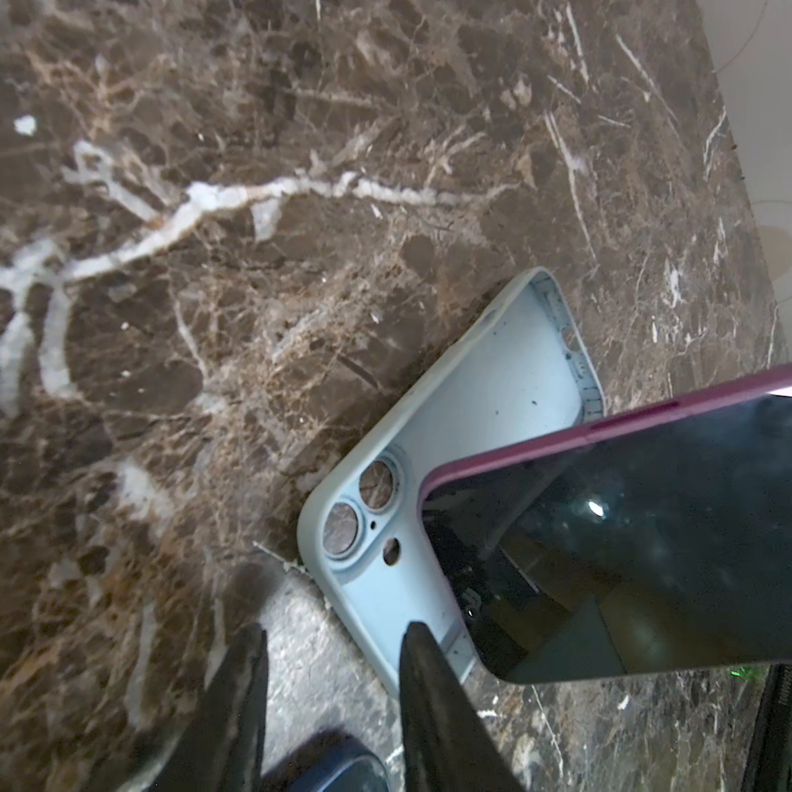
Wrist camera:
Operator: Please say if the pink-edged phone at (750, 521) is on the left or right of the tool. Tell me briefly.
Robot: The pink-edged phone? right.
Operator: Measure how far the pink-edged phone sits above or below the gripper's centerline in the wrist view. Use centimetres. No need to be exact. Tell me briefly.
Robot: That's 2 centimeters up, gripper frame.
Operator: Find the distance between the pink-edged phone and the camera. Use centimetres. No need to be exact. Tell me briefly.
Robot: The pink-edged phone sits about 10 centimeters away.
